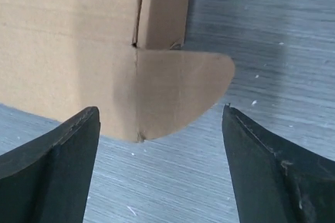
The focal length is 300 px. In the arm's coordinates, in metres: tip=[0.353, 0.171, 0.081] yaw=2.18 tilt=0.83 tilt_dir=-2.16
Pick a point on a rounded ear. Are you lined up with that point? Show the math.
Rounded ear: at (186, 87)
Where the gripper would land if lowered straight down: (168, 105)
Error right in the picture ≈ 0.009 m
Error up in the picture ≈ 0.010 m
Picture right, in the arm's axes = (cos(yaw), sin(yaw)) = (cos(2.18), sin(2.18)) = (-0.572, 0.820)
Picture up, in the arm's axes = (-sin(yaw), cos(yaw)) = (-0.820, -0.572)
Move = error right × picture right + error up × picture up = 0.009 × (-0.572, 0.820) + 0.010 × (-0.820, -0.572) = (-0.013, 0.002) m
Goal = tip + move = (0.353, 0.171) + (-0.013, 0.002) = (0.340, 0.173) m
Length of the move = √((-0.013)² + 0.002²) = 0.013 m
Lined up (within 0.02 m)? 0.013 < 0.02, so yes
